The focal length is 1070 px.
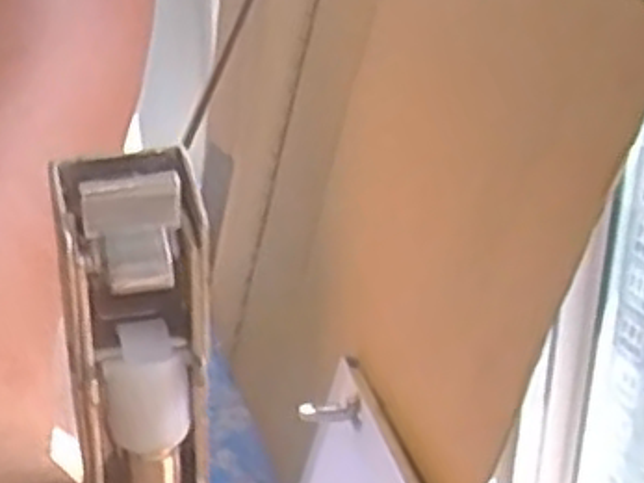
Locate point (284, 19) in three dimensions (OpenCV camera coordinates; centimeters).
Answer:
(-7.1, -39.8, 196.5)

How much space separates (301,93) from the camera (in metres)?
1.858

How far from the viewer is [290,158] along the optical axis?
1873 millimetres

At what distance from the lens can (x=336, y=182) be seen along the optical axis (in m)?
1.712

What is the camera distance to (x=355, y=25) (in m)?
1.737

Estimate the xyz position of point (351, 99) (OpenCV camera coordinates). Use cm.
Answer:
(4.2, -21.8, 169.0)

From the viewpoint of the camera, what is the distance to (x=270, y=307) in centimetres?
187.1

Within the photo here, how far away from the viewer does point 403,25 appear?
5.278 feet

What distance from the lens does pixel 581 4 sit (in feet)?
3.934

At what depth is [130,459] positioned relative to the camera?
13.6 centimetres

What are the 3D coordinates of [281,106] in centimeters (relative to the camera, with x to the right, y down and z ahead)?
(-7.6, -23.9, 193.4)

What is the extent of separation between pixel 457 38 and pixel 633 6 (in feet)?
1.297

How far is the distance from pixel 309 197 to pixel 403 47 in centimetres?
32.8

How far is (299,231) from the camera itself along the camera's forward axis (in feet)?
6.002
